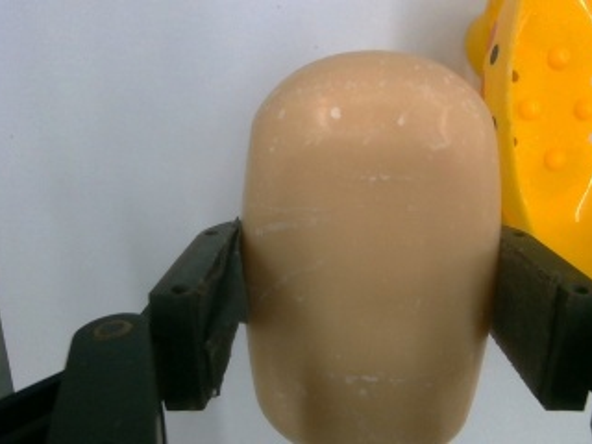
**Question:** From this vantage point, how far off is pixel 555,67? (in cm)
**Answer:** The camera is 14 centimetres from pixel 555,67.

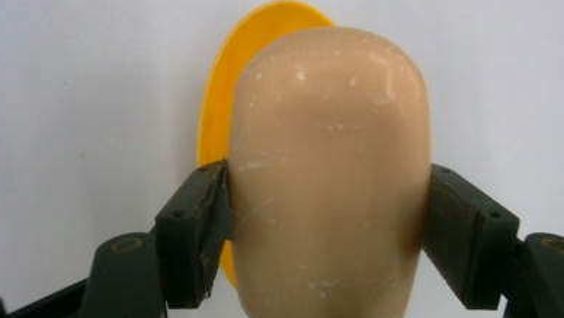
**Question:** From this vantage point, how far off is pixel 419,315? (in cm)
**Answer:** The camera is 20 centimetres from pixel 419,315.

